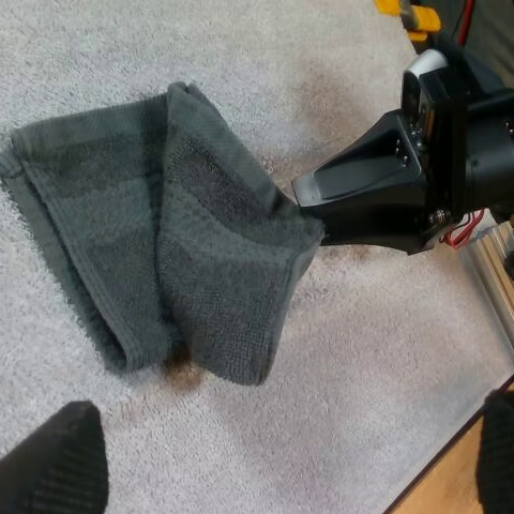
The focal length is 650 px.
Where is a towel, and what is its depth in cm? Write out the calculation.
Position in the image: (175, 258)
Opposite edges: (57, 117), (274, 354)
Size in the image = √((274 − 57)² + (354 − 117)²) = 321 px
True size ≈ 17.0 cm
Distance from the camera = focal length × true size / size in the image = 650 × 17.0 / 321 = 34.4 cm
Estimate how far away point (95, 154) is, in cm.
35.5
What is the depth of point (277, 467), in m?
0.372
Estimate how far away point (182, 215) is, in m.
0.359
